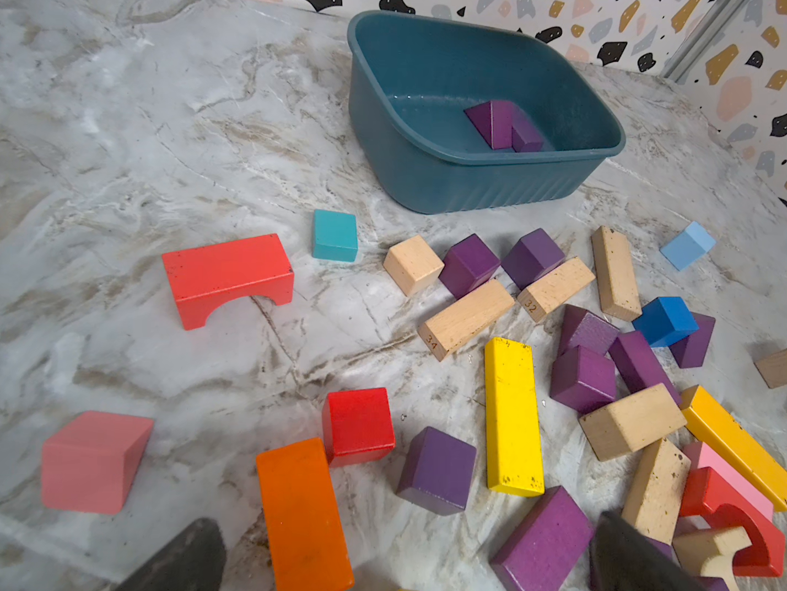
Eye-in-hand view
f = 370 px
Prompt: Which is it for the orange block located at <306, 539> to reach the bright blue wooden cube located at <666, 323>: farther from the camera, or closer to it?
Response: farther

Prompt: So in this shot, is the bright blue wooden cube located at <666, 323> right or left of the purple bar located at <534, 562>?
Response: right

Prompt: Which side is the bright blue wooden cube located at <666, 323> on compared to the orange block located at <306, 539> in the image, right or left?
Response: right

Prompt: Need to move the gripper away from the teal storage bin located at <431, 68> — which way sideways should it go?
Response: left

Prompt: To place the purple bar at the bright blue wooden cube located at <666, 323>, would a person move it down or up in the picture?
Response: up

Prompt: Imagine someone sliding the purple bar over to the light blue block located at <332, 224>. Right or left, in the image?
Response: left

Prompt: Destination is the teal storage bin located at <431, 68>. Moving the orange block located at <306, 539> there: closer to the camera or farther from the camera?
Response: farther

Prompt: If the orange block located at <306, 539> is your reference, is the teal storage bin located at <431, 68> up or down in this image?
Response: up

